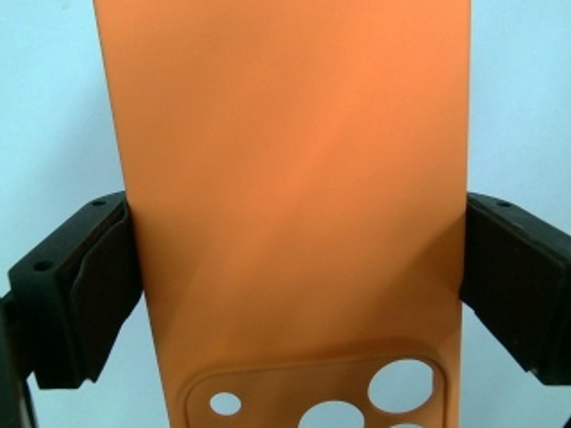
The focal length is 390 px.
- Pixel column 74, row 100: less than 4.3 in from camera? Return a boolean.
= false
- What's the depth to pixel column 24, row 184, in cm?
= 20.3
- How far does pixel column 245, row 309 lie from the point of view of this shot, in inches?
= 3.3
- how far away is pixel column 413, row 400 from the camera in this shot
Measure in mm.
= 217
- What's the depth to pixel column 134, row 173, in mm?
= 75
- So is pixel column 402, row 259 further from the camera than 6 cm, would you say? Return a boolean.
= true
